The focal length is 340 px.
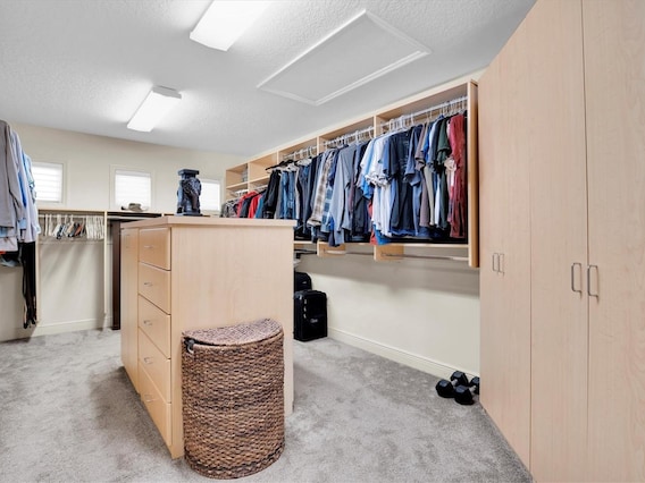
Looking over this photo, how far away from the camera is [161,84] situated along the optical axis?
9.28ft

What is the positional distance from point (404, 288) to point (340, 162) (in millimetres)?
1243

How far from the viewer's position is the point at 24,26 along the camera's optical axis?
6.66ft

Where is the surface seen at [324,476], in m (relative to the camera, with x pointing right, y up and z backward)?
(0.01, -1.06, -1.52)

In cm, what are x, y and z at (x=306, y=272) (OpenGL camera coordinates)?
(-21, -39, -421)

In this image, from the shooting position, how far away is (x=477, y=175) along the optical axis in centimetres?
206

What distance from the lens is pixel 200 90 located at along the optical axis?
2.94 meters

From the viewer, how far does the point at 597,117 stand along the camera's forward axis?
3.46 ft

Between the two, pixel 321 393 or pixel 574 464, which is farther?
pixel 321 393

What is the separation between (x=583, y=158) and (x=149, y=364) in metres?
2.31

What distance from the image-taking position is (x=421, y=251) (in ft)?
9.34

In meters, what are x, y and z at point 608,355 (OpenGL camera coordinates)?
(0.87, -0.35, -1.02)

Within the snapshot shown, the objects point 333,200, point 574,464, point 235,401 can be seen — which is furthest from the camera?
point 333,200

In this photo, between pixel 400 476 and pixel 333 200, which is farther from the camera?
pixel 333 200

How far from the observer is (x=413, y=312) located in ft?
9.55

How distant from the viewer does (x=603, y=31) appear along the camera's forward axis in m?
1.03

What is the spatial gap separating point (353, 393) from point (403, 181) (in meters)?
1.54

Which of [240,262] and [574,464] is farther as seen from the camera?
[240,262]

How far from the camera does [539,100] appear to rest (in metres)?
1.36

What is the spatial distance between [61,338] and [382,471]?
3.87m

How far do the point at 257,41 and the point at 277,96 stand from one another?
90 cm

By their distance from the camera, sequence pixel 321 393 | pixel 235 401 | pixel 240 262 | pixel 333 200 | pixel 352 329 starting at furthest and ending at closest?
pixel 352 329 > pixel 333 200 > pixel 321 393 > pixel 240 262 > pixel 235 401

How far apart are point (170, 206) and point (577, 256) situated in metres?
4.71
